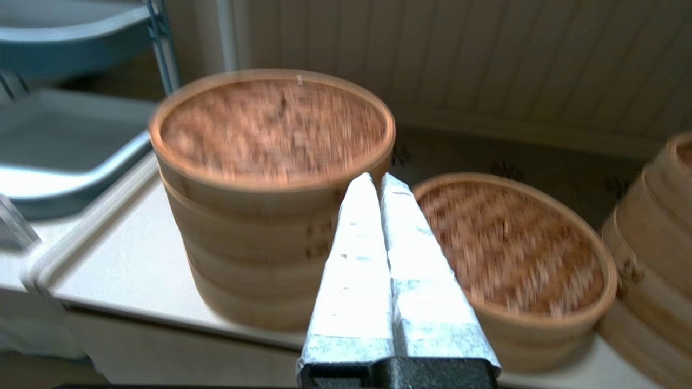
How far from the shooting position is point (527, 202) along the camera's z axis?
1.459 ft

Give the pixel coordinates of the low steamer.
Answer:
[513, 253]

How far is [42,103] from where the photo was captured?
2.350 ft

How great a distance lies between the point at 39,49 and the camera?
0.491 metres

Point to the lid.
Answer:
(273, 127)

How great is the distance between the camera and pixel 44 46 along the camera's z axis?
1.616ft
